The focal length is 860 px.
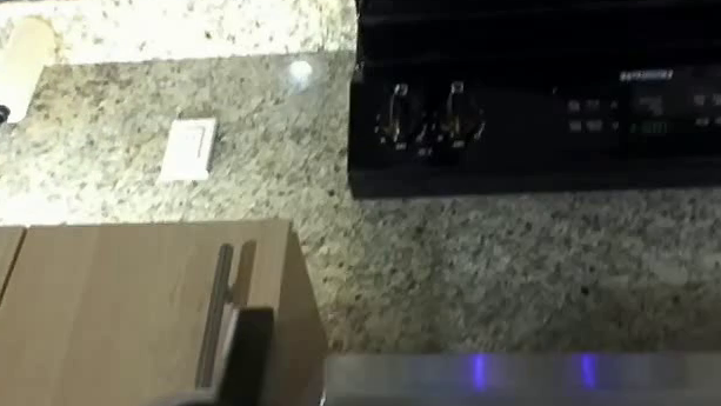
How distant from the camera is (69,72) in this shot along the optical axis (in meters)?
1.394

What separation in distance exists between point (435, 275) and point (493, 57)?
31.9 centimetres

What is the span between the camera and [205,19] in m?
1.321

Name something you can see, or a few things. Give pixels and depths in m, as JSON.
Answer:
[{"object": "stove", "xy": [652, 120], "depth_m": 1.095}]

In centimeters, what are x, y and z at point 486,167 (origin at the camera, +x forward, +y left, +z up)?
(108.8, -15.7, 4.3)

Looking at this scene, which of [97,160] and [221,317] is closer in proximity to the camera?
[221,317]

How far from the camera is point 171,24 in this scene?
1.330m

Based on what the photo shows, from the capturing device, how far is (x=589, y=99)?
112.4 cm

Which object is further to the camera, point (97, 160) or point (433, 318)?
point (97, 160)

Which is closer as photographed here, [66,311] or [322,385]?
[322,385]

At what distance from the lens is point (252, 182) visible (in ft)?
3.968

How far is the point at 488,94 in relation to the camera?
3.766ft

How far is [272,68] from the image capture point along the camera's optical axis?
53.58 inches

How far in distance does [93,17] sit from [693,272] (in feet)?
3.060

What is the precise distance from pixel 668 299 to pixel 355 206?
0.413 meters

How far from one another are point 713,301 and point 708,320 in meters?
0.027

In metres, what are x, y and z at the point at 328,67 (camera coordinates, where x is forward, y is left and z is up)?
(1.352, 0.050, 0.208)

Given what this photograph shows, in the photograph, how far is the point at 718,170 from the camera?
107.1 centimetres
